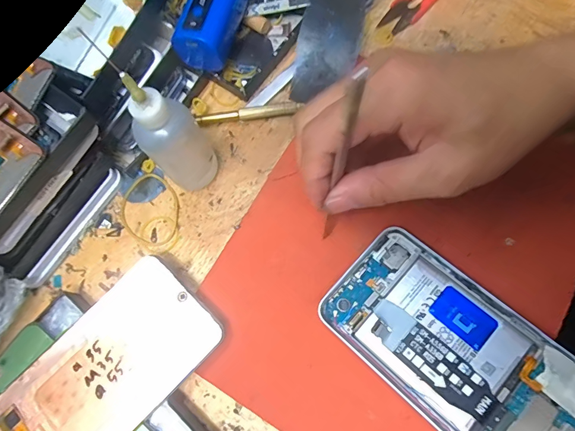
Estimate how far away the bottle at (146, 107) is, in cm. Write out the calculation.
Edges: (77, 30), (217, 170)
Real size ~ 11.9 cm
Size in pixels = sqrt((217 - 77)**2 + (170 - 30)**2) = 198 px
Focal length ~ 380 px
Depth = focal length * real size / size in pixels = 380 * 11.9 / 198 = 22.8 cm
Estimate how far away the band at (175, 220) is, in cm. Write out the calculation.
Edges: (128, 188), (176, 235)
Real size ~ 4.8 cm
Size in pixels = sqrt((176 - 128)**2 + (235 - 188)**2) = 67 px
Depth = focal length * real size / size in pixels = 380 * 4.8 / 67 = 27.2 cm
